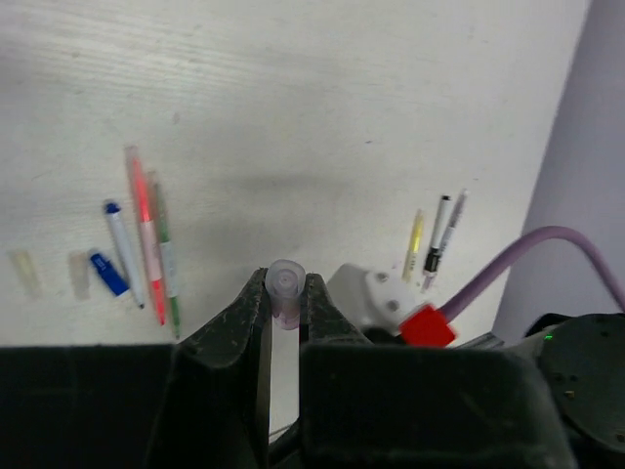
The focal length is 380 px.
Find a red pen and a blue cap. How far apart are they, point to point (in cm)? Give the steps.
Red pen: pixel (146, 225), depth ≈ 27.8 cm
Blue cap: pixel (104, 269), depth ≈ 26.8 cm
Gap across the image ≈ 4.0 cm
Depth gap = 27.8 - 26.8 = 1.0 cm
Distance = √(gap across the image² + depth gap²) = √(4.0² + 1.0²) = 4.1 cm
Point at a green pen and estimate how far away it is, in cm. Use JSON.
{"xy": [157, 192], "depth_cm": 28.0}
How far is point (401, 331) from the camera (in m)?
0.169
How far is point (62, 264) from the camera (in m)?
0.261
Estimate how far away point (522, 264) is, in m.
0.719
